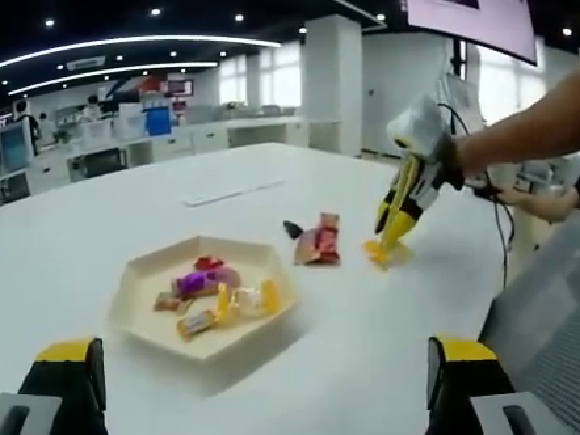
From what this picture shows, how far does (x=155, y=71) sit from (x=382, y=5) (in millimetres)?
5166

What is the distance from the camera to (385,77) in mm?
4579

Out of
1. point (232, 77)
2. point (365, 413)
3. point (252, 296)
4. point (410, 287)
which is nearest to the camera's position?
point (365, 413)

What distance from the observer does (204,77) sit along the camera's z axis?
19.629 feet

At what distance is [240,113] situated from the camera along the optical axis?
4.472 metres

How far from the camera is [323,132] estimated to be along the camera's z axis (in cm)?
432.0

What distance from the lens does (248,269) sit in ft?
1.196

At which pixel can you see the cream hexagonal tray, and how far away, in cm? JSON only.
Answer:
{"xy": [137, 305], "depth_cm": 27.5}

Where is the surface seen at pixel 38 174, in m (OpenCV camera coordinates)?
(-1.972, -0.366, 1.502)

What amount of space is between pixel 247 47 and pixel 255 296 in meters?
6.974

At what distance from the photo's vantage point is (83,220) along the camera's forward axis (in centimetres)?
51.3

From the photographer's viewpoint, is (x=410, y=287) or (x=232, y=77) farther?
(x=232, y=77)

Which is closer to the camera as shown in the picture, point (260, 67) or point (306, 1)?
point (306, 1)

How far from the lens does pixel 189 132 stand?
244.3 centimetres

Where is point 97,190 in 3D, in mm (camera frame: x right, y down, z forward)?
(-611, -92, 730)

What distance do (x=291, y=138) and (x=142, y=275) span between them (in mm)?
3295

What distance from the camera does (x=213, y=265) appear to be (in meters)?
0.351

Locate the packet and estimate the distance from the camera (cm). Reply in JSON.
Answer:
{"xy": [382, 254], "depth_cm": 38.6}

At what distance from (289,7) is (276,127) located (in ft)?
8.395
